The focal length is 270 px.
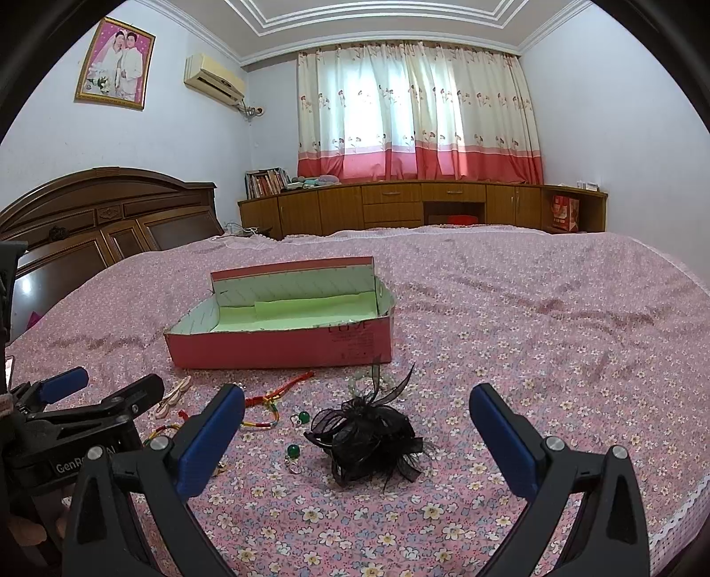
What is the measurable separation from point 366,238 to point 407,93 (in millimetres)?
2068

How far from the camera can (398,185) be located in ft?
6.965

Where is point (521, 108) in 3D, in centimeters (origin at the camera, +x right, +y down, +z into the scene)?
(174.0, -210.1, 188.3)

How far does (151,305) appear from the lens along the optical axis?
0.519 metres

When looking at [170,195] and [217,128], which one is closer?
[170,195]

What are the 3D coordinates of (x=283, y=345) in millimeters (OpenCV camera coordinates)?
(-74, 38, 270)

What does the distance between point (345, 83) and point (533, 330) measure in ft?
9.610

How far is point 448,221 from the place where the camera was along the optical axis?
2.267 metres

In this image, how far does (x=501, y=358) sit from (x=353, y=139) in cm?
268.5

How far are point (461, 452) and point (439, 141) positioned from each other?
9.180 feet

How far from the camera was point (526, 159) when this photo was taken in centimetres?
212.0

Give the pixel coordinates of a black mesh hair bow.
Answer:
[368,432]

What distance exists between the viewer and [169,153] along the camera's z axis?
4.160 feet

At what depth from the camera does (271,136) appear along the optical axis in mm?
2324

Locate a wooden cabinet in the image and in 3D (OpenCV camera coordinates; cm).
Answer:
[421,208], at (56.4, -85.3, 217.8)

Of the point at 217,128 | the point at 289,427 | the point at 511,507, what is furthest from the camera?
the point at 217,128

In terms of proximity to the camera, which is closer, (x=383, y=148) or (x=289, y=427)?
(x=289, y=427)

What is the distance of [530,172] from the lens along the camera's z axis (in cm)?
215.1

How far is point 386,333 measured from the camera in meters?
0.275
